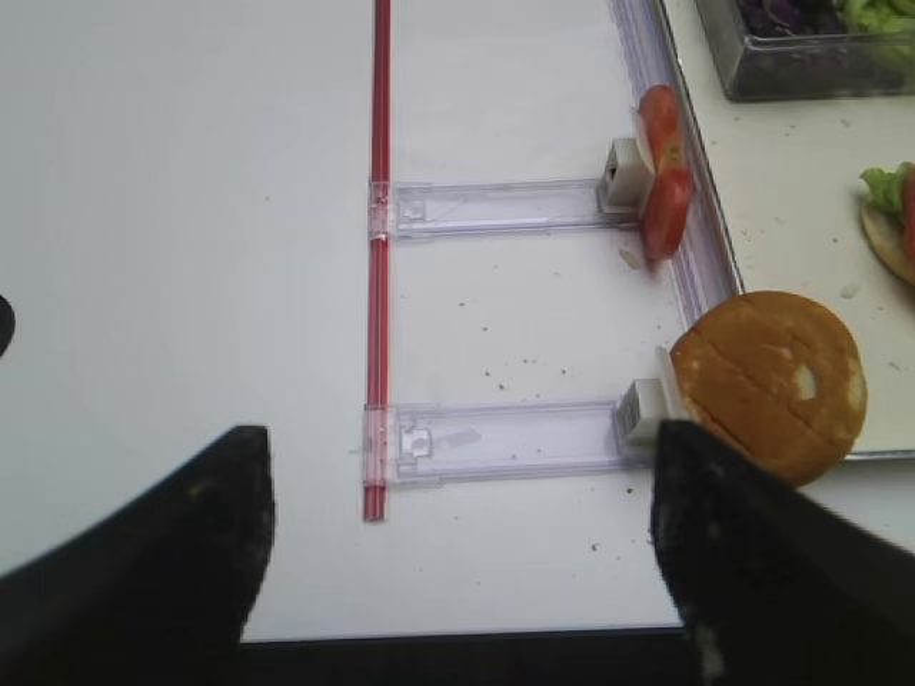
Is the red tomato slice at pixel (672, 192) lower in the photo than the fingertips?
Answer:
No
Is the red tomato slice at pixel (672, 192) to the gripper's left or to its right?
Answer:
Right
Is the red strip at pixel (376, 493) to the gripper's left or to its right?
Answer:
Left
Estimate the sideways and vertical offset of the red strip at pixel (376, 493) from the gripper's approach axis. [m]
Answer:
Left by 0.038 m; down by 0.129 m
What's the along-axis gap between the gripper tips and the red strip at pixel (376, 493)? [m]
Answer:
Around 0.171 m
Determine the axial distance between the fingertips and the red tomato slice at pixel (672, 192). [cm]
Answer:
Around 23.4 cm
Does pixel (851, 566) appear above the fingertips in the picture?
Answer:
No
